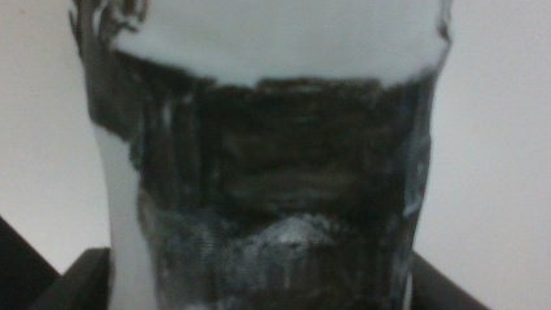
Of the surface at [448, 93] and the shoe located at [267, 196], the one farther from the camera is the surface at [448, 93].
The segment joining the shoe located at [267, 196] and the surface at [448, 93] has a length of 10 cm.
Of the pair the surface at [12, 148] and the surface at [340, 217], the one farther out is the surface at [12, 148].
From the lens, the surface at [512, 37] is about 15 cm away.
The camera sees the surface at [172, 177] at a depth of 7 cm.
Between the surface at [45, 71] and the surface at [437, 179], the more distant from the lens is the surface at [437, 179].
